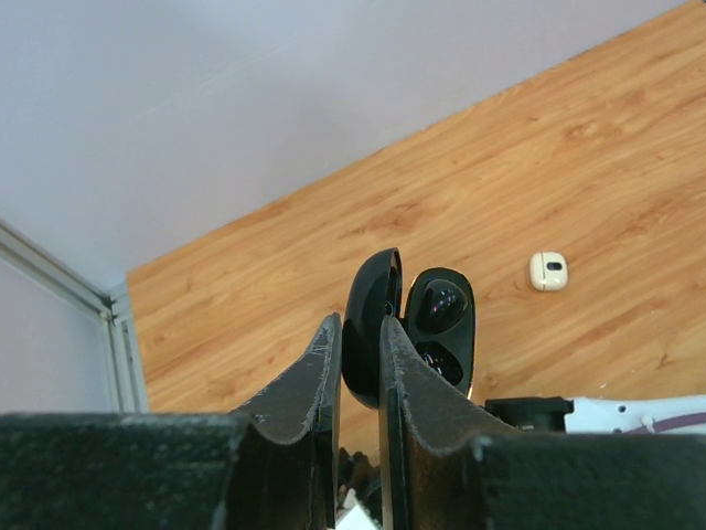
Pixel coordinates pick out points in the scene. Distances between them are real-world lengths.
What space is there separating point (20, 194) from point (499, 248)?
63.6 centimetres

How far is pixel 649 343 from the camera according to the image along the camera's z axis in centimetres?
54.2

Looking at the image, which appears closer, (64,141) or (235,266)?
(64,141)

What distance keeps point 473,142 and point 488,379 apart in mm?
393

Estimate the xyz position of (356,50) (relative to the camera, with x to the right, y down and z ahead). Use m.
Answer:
(0.006, -0.296, 0.659)

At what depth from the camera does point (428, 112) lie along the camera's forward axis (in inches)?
30.97

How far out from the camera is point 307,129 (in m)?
0.721

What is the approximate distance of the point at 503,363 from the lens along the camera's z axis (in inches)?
22.46

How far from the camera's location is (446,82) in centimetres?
75.6

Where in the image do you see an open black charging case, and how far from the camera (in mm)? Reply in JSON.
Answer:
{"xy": [439, 326], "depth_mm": 151}

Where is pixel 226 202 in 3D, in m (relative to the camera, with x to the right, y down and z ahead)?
(-0.200, -0.099, 0.763)

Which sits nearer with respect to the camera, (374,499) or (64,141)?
(374,499)

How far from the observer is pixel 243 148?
701mm

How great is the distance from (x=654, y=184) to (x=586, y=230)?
12.4 cm

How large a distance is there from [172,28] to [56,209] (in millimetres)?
297

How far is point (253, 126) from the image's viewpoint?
681 mm

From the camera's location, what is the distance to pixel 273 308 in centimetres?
68.9

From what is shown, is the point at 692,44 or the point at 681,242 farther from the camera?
the point at 692,44
